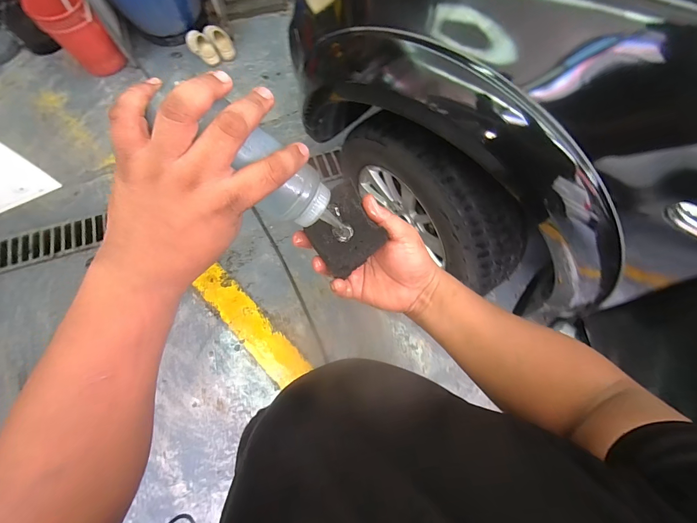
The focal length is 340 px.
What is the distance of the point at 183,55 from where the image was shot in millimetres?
1884

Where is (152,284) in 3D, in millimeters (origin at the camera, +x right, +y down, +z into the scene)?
(-144, 17, 247)

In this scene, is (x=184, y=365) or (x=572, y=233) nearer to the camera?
(x=572, y=233)

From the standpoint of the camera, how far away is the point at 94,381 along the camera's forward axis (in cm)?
23.4

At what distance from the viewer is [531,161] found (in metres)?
0.783

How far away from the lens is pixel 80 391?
8.99 inches

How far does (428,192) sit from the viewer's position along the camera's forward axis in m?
0.903

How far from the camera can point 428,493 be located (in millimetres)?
207

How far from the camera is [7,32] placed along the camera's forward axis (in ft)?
5.877

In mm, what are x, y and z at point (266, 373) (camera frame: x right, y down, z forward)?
(-345, 467, 1405)

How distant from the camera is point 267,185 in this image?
25.3 centimetres

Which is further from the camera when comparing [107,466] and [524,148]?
[524,148]

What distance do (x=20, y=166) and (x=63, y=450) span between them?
1.220 metres

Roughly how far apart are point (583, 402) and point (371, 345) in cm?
105.3

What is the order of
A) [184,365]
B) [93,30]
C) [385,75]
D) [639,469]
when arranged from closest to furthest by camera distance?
[639,469]
[385,75]
[184,365]
[93,30]

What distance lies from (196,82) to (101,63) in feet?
7.185

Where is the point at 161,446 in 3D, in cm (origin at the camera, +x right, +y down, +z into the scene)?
(-70.0, 69.0, 125.3)

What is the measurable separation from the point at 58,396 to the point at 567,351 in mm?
437

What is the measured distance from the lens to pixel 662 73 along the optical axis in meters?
0.889

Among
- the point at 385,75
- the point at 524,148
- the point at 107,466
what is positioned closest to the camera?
the point at 107,466

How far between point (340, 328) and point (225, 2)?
1.952m

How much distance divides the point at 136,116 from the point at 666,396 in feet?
4.228

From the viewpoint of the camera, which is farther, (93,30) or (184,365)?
(93,30)
